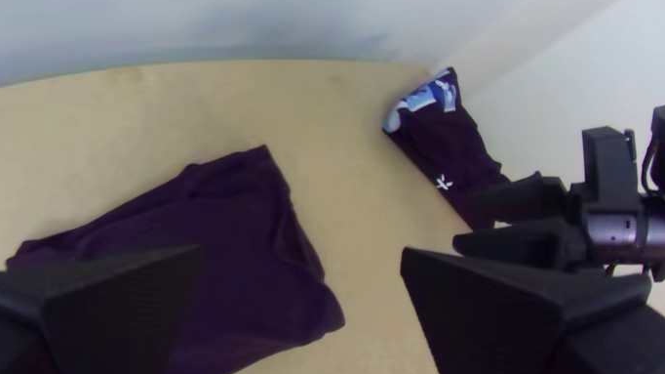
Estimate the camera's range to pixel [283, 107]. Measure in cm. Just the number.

42.9

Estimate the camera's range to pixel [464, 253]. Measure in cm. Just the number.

21.4

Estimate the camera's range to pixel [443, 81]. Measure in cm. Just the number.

52.3

